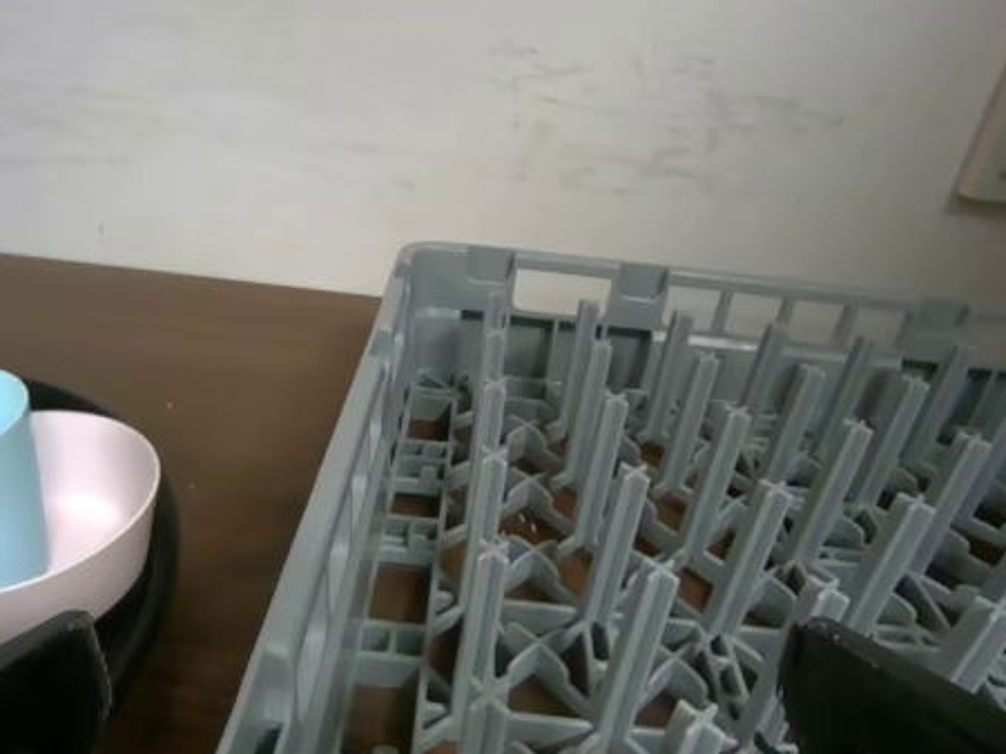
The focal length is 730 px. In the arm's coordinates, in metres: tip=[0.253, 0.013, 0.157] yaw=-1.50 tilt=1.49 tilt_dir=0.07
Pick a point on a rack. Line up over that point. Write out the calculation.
Rack: pixel (674, 525)
Spot straight below the gripper: below the image
Error right in the image ≈ 0.132 m
Error up in the image ≈ 0.229 m
Image right, in the arm's axes = (cos(yaw), sin(yaw)) = (cos(-1.50), sin(-1.50)) = (0.071, -0.997)
Image up, in the arm's axes = (-sin(yaw), cos(yaw)) = (0.997, 0.071)
Move = error right × image right + error up × image up = 0.132 × (0.071, -0.997) + 0.229 × (0.997, 0.071) = (0.238, -0.115) m
Goal = tip + move = (0.253, 0.013) + (0.238, -0.115) = (0.491, -0.102) m
Distance to move = √(0.238² + (-0.115)²) = 0.264 m
Lined up already (within 0.02 m)? 0.264 ≥ 0.02, so no
